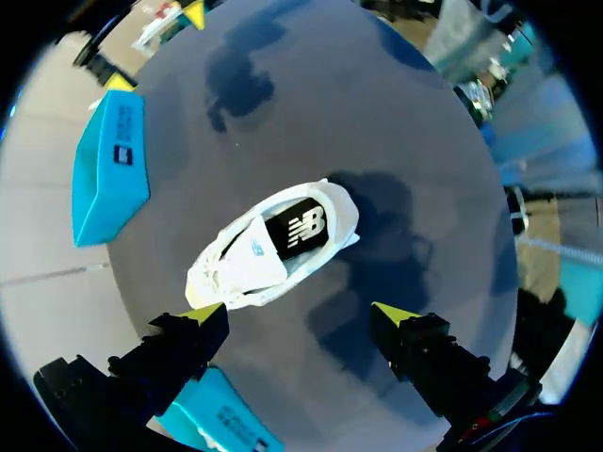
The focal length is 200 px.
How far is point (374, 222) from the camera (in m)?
0.259
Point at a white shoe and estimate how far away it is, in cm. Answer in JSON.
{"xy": [292, 233], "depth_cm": 24.2}
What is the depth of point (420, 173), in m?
0.240
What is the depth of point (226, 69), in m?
0.298
